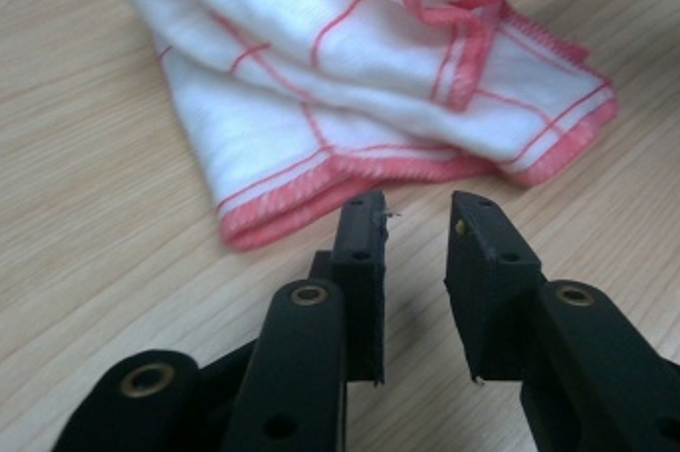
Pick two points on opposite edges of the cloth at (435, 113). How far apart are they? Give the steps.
Real size ~ 15.1 cm
Edges: (177, 113), (613, 113)
Size in the image = 613 - 177 = 436 px
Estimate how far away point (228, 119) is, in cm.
14.1
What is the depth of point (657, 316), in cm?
12.1
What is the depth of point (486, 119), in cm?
13.0
